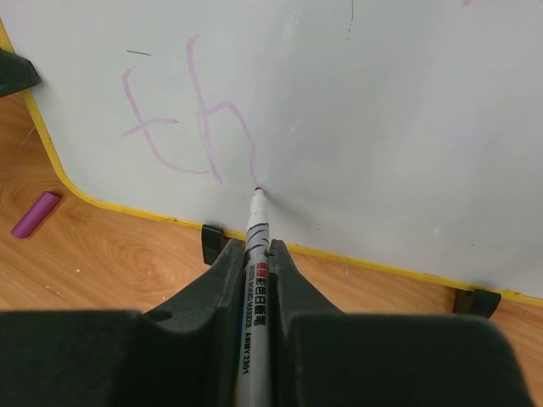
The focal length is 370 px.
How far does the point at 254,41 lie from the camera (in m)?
0.145

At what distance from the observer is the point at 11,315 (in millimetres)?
35

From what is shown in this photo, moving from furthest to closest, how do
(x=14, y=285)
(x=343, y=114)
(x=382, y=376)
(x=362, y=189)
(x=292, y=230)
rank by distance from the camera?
(x=14, y=285)
(x=292, y=230)
(x=362, y=189)
(x=343, y=114)
(x=382, y=376)

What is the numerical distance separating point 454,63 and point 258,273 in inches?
4.04

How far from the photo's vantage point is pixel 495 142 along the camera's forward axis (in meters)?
0.145

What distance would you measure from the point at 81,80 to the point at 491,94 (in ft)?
0.592

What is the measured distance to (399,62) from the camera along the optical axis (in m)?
0.136

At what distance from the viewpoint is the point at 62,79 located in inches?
6.99

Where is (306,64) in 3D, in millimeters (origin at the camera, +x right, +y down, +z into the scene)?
(14, -56, 146)

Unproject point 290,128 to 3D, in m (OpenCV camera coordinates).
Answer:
(0.009, -0.034, 0.167)

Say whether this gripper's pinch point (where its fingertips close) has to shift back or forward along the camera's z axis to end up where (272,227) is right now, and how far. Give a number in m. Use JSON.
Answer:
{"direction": "forward", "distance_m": 0.064}

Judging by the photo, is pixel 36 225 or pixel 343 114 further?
pixel 36 225

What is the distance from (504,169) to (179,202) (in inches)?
6.58

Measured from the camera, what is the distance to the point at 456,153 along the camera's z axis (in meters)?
0.152

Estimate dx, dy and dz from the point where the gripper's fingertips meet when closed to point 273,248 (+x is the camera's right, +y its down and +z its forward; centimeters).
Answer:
(0.6, -0.3, -1.7)

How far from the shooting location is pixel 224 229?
0.225 m

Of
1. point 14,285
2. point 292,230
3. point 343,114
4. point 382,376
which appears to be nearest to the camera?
point 382,376

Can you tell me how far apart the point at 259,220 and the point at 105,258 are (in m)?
0.161

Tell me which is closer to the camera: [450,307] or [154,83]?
[154,83]

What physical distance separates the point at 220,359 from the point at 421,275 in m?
0.163

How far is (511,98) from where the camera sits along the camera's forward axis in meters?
0.132

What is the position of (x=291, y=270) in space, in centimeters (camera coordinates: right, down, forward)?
(0.6, 2.0, 10.8)

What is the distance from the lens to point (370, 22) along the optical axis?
0.130 meters

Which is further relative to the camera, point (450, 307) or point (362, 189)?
point (450, 307)

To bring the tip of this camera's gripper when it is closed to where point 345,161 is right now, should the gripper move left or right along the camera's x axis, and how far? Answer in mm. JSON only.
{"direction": "right", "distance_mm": 40}

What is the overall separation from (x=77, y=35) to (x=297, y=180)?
12.0cm

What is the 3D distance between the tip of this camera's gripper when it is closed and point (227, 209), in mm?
67
